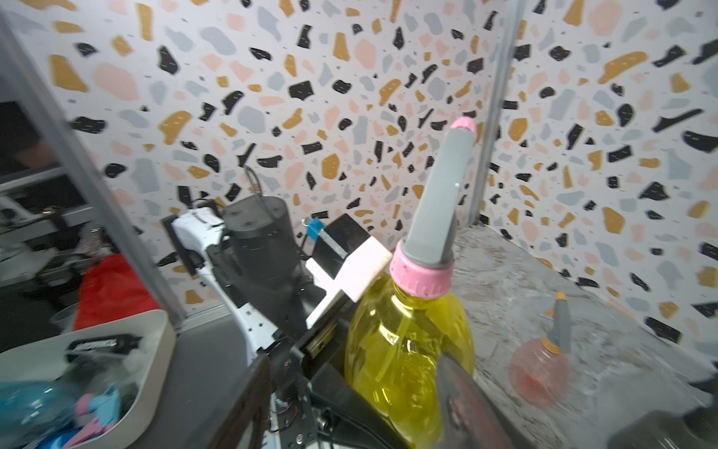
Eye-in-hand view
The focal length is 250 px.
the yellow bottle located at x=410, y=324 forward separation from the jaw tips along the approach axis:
0.034 m.
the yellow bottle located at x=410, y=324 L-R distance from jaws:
0.029 m right.
